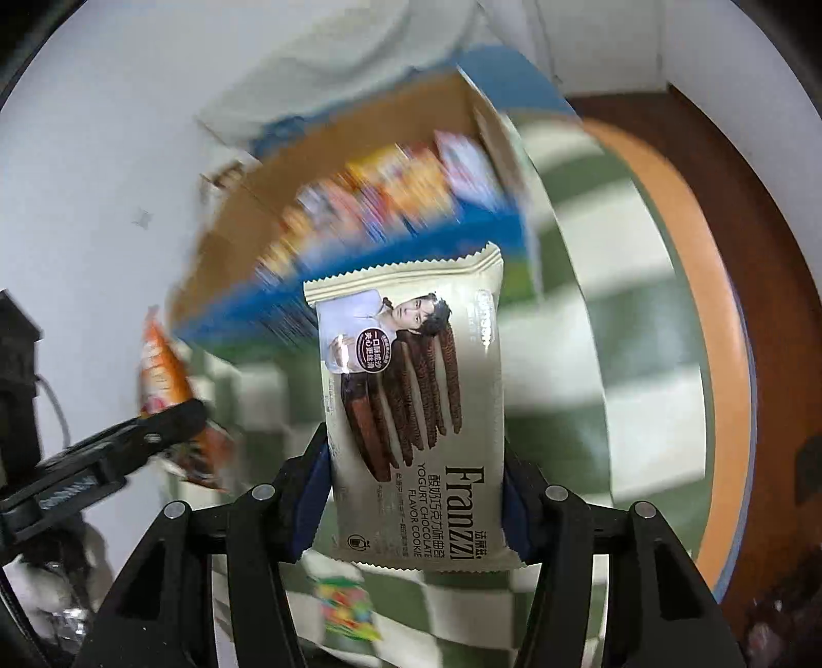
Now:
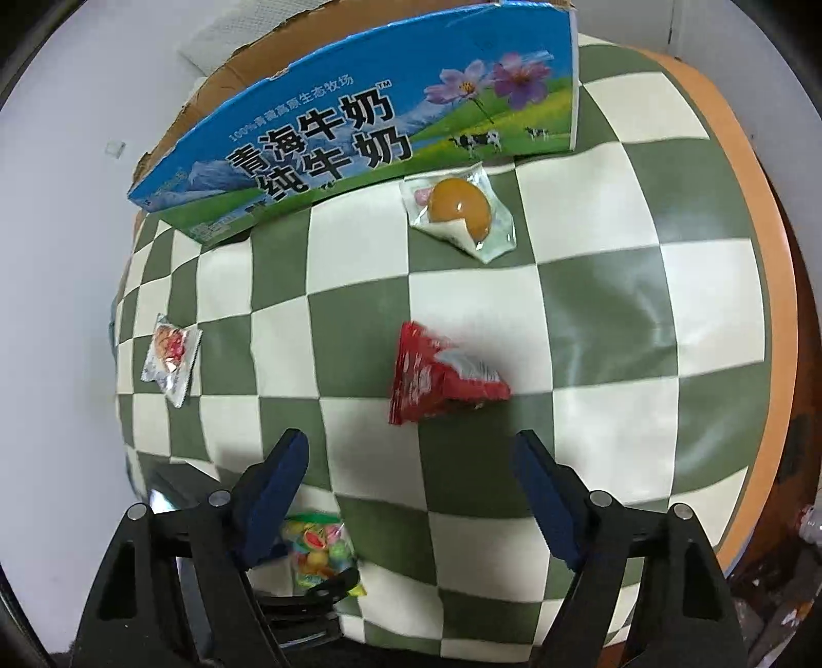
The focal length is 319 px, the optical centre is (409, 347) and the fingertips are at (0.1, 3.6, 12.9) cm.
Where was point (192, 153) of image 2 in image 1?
[220, 315]
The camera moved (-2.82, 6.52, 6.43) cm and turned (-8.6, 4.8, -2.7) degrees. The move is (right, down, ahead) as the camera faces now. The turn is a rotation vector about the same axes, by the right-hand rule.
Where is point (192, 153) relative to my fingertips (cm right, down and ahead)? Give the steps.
Match in image 1: (220, 315)
Lens distortion: too large to triangulate
Estimated depth ≈ 14.9 cm
Right of the camera ≈ -14.8 cm
Down from the camera ≈ -13.3 cm
Offset = (right, down, depth) − fingertips = (-14.8, -13.3, 14.9) − (0.1, 3.6, 12.9) = (-14.9, -16.9, 2.0) cm
Would closing now pinch that exact spot? no
